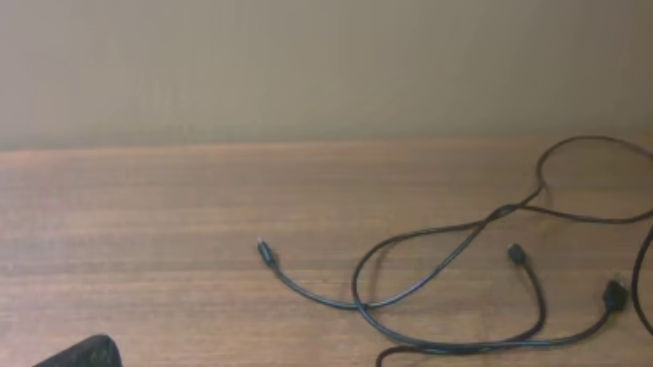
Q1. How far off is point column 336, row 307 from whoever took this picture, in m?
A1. 0.40 m

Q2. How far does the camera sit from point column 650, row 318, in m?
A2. 0.35 m

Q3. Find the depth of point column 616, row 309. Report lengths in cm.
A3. 36 cm

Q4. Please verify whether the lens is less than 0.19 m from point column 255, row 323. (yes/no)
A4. no

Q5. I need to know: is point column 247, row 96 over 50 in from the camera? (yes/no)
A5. no

